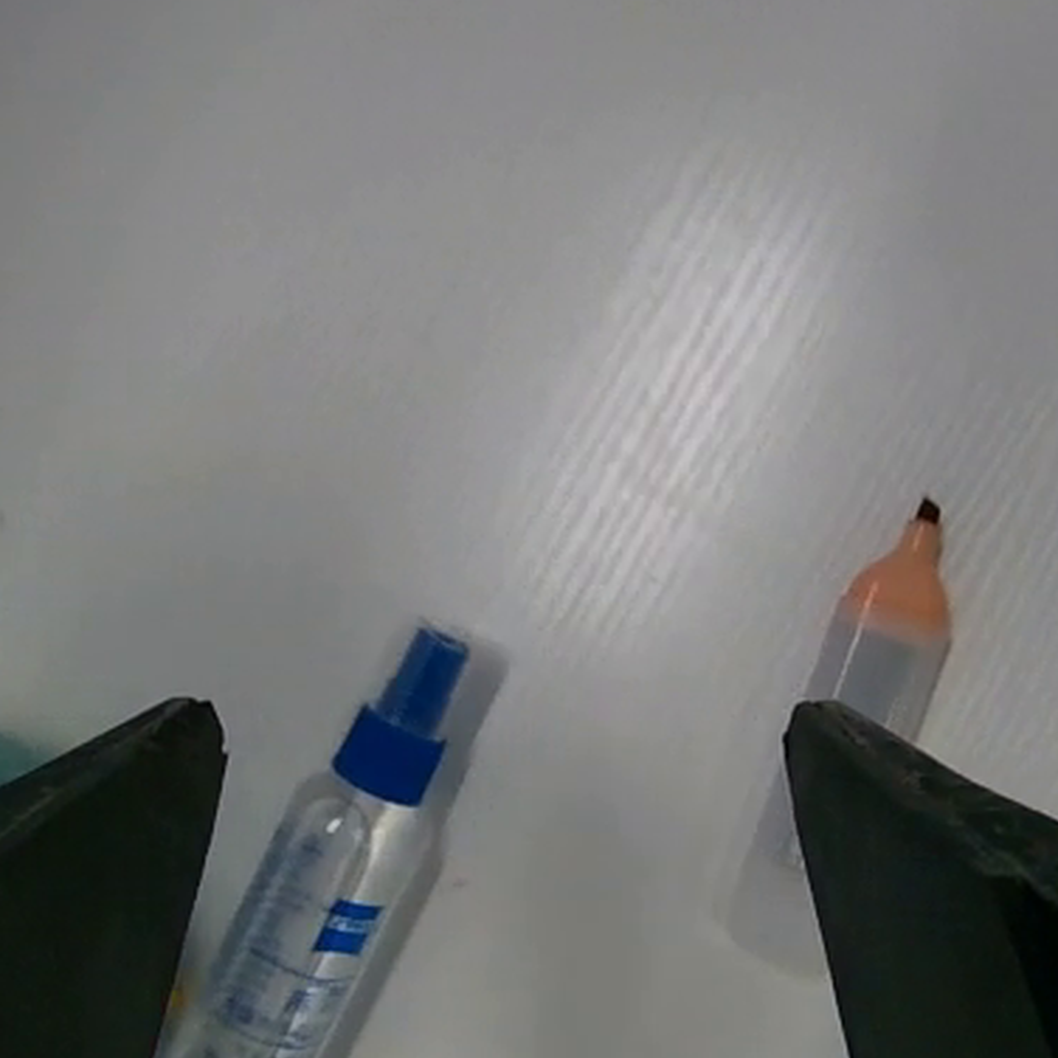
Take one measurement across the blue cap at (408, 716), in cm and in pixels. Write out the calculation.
Actual span ~ 3.9 cm
Edge pixels: (371, 792), (449, 636)
Apparent span = sqrt((449 - 371)**2 + (792 - 636)**2) = 174 px
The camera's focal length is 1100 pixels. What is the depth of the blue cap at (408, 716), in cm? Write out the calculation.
Depth = focal length * actual span / apparent span = 1100 * 3.9 / 174 = 24.7 cm
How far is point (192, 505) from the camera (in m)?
0.286
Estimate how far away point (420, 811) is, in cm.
25.7
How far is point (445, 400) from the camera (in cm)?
27.0
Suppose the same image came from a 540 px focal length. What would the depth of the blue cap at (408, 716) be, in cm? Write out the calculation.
Depth = focal length * actual span / apparent span = 540 * 3.9 / 174 = 12.1 cm
